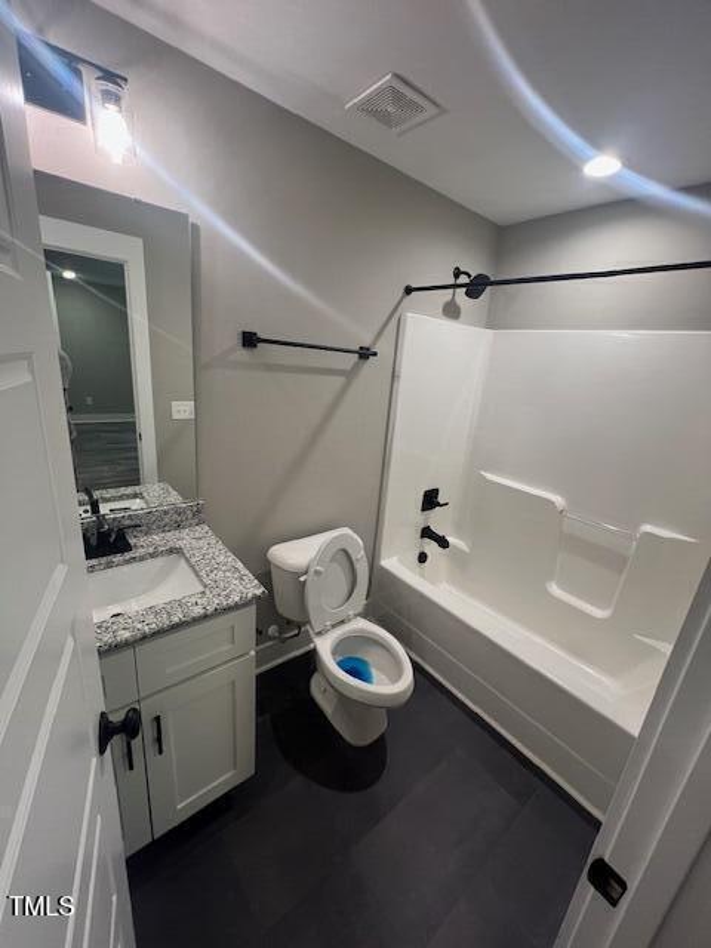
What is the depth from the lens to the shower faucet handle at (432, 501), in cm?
238.9
